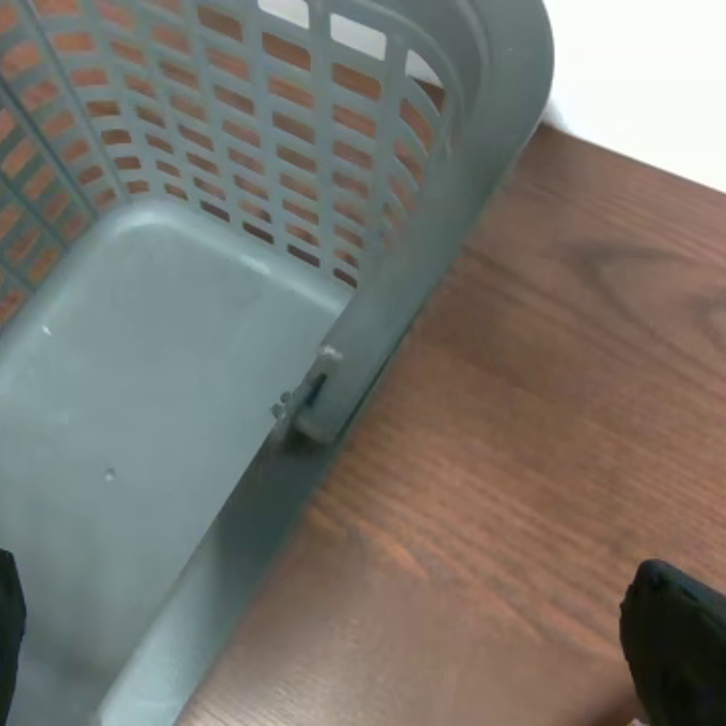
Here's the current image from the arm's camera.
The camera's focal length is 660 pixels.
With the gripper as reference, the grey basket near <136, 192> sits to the left.
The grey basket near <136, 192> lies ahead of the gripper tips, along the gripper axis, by 0.392m.
